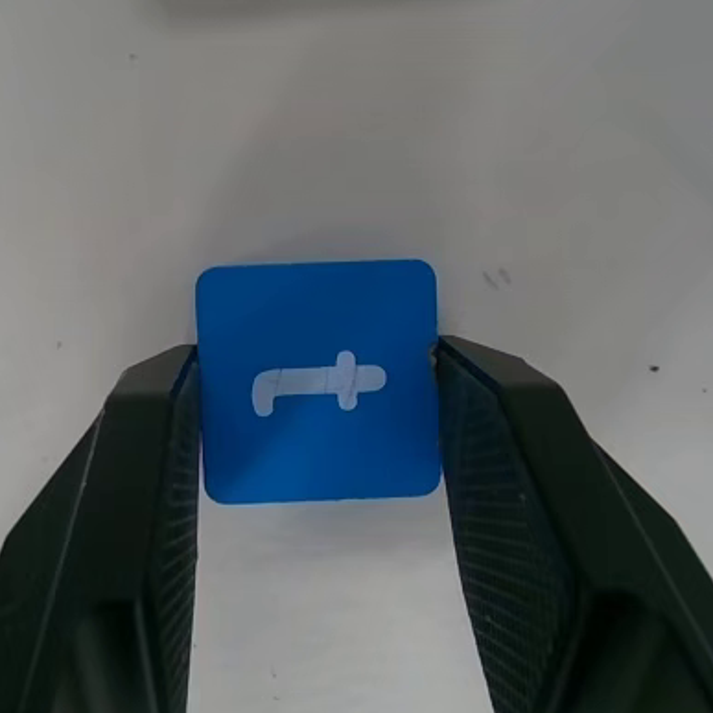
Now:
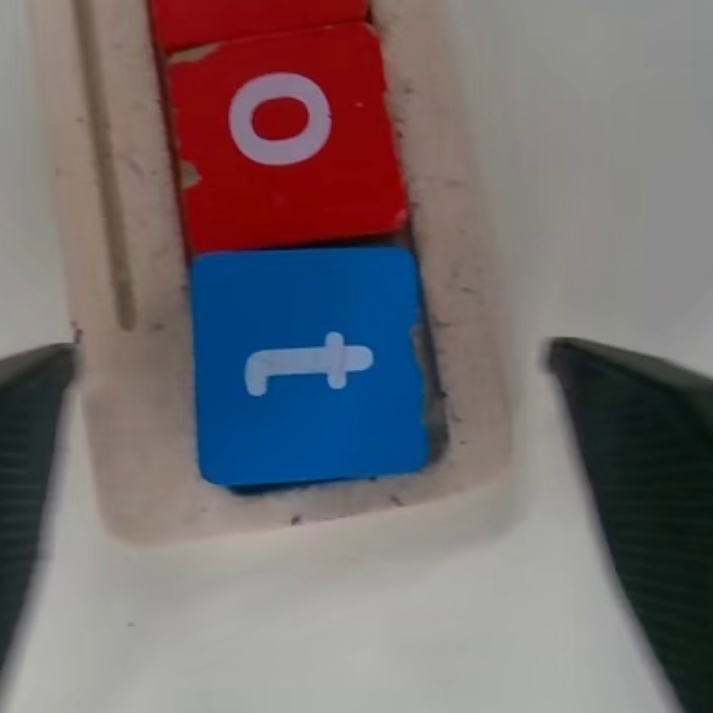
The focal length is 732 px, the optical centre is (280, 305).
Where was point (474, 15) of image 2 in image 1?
out of view
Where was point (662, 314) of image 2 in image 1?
out of view
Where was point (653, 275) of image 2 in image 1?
out of view
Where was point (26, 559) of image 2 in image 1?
on the gripper
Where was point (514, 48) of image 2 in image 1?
out of view
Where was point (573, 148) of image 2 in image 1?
out of view
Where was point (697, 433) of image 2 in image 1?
on the gripper
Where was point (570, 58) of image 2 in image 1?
out of view
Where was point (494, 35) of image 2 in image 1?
out of view
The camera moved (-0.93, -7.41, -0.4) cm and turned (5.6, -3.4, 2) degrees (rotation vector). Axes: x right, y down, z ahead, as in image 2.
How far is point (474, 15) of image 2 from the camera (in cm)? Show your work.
Same point in image 1: out of view, so can't triangulate
Estimated depth ≈ 11.2 cm
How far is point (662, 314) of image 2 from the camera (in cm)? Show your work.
Same point in image 1: out of view, so can't triangulate
Estimated depth ≈ 10.4 cm
